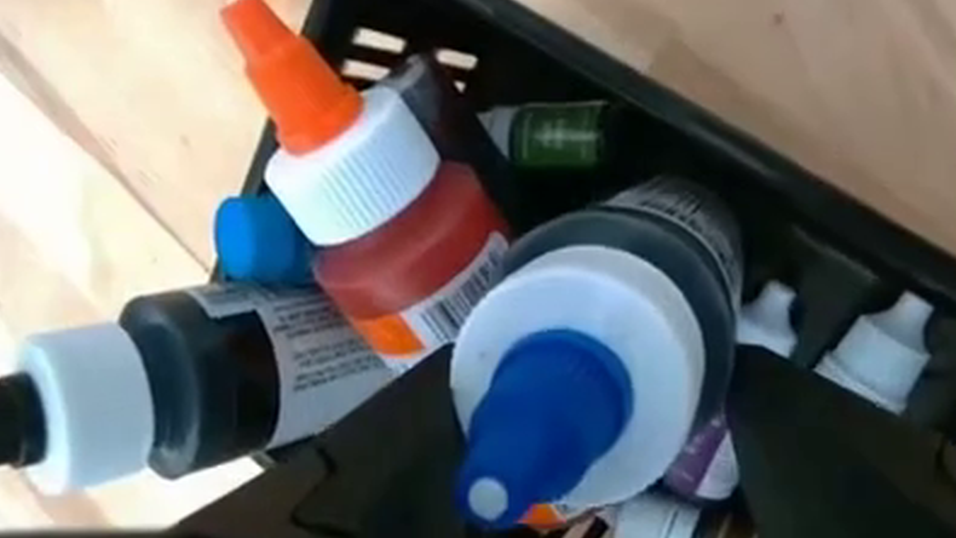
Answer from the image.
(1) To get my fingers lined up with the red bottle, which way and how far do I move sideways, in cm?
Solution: Left: 3.3 cm.
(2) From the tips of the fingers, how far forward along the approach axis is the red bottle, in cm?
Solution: Approximately 2.7 cm.
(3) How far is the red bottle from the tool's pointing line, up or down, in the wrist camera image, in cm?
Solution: Up: 1.6 cm.
